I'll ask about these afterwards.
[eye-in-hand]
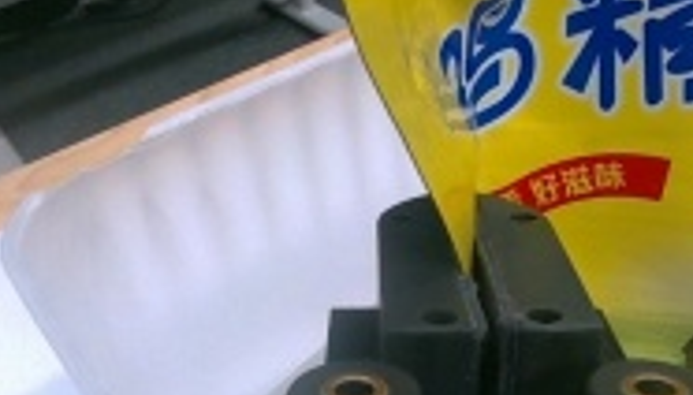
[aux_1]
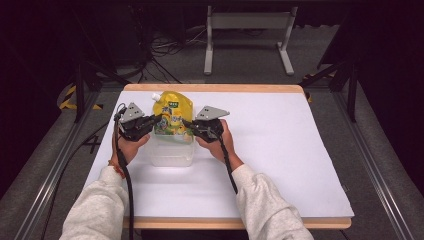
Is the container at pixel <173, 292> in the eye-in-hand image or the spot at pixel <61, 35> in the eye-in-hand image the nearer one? container at pixel <173, 292> in the eye-in-hand image
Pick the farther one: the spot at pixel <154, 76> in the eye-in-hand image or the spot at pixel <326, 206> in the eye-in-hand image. spot at pixel <154, 76> in the eye-in-hand image
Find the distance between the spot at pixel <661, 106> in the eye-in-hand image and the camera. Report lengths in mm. 101
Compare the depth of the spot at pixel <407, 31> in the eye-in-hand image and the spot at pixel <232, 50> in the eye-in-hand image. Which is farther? spot at pixel <232, 50> in the eye-in-hand image
